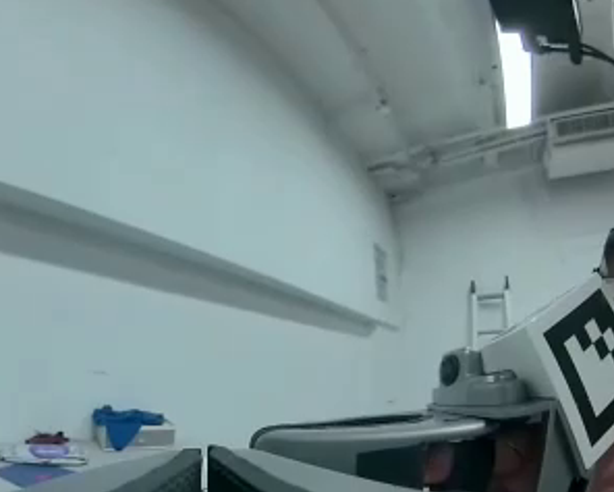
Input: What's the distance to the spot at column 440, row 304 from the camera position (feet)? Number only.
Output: 11
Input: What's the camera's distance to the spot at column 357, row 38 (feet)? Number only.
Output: 7
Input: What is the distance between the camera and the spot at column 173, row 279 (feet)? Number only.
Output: 4
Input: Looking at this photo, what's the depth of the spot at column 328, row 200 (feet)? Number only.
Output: 8
